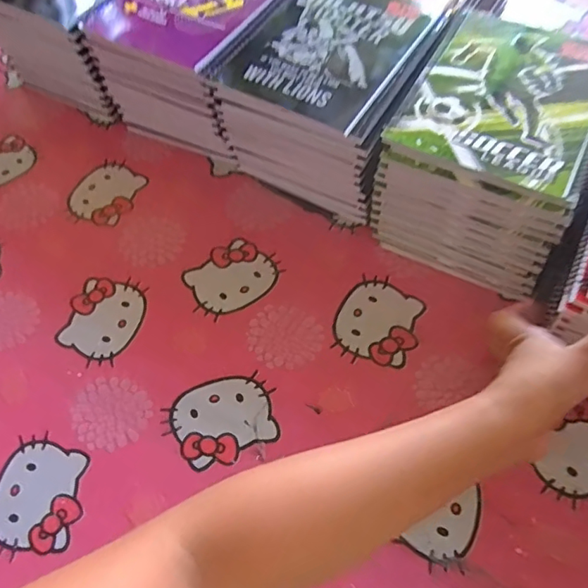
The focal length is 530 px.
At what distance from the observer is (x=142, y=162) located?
0.596 metres

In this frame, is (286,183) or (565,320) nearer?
(565,320)

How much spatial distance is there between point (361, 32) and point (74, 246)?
0.351 metres

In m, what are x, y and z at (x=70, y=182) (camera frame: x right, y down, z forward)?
(-0.246, -0.123, 0.584)

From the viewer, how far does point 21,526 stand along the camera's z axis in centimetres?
40.0

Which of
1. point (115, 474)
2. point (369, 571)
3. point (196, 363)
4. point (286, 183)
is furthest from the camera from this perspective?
point (286, 183)

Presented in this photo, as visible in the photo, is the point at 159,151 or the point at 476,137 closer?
the point at 476,137

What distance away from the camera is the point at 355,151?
1.528ft

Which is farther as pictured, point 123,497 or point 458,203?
point 458,203

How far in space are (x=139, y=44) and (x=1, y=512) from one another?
46.3 cm

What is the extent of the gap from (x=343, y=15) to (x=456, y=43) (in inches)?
4.49

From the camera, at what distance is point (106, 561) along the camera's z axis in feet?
0.809

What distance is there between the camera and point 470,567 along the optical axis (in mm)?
380

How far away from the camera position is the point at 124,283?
51.6 cm

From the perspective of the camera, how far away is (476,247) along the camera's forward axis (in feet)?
1.560

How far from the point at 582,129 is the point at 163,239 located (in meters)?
0.385

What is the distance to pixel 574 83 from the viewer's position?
470 mm

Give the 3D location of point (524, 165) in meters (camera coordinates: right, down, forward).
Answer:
(0.179, -0.100, 0.423)

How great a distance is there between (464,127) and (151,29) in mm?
332

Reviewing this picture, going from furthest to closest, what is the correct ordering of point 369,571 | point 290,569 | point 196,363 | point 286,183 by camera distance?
point 286,183, point 196,363, point 369,571, point 290,569

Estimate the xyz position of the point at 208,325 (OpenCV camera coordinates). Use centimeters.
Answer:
(-7.8, 2.9, 48.7)

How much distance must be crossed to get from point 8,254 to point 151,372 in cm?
21.3

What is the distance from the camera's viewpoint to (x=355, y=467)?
291 millimetres
